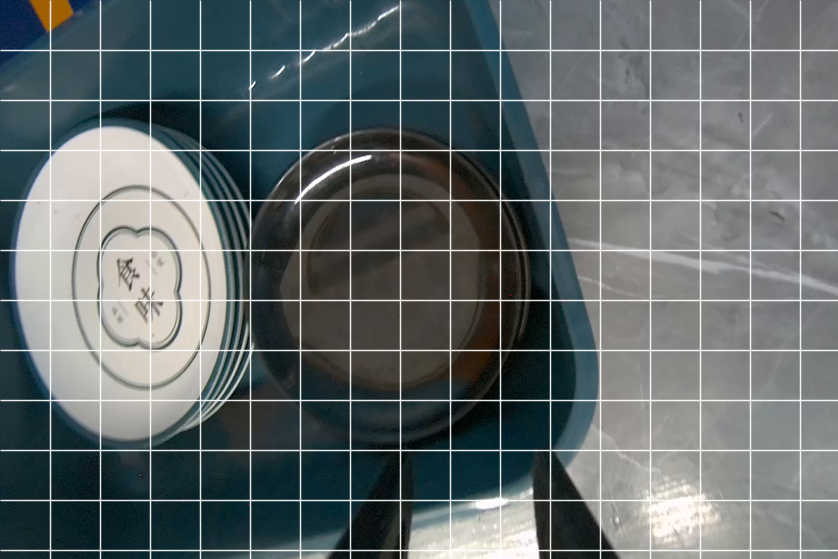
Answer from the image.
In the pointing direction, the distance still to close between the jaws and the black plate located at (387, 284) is 112 millimetres.
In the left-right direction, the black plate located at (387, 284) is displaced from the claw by 44 millimetres to the left.
